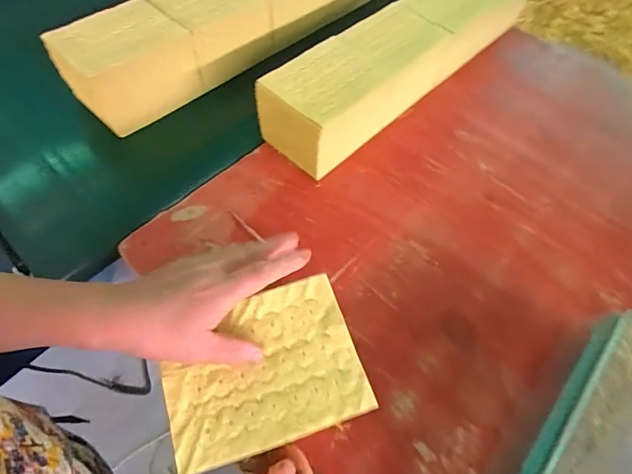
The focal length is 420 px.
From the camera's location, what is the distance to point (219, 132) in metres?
0.704

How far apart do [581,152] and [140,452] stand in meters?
1.238

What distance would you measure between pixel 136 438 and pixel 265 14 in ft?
3.613

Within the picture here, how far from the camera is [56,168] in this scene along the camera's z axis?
0.670m

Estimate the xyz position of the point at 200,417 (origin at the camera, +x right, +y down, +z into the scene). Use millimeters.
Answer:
(-92, 142, 334)

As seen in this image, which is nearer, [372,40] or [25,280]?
[25,280]

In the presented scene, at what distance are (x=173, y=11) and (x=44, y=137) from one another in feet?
0.961

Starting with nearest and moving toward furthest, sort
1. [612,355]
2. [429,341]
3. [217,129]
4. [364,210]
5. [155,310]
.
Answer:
[155,310], [612,355], [429,341], [364,210], [217,129]

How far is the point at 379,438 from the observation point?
0.448 meters

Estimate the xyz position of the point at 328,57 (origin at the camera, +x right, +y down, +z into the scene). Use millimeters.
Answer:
(17, -258, 579)

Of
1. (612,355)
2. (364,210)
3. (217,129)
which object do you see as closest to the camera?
(612,355)

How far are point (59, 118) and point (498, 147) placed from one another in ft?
2.310

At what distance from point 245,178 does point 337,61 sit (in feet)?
0.698

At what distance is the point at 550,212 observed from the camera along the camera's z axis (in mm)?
631

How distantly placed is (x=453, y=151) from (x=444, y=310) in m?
0.276

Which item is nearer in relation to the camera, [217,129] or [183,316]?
[183,316]

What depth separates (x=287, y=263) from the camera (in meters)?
0.350

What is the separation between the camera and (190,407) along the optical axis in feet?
1.098

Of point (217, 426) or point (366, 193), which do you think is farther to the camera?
point (366, 193)

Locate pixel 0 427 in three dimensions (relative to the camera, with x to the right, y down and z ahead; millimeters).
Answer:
(-186, 111, 242)

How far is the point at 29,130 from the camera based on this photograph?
62.9cm

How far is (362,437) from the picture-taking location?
0.446 m

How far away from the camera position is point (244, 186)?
0.588m
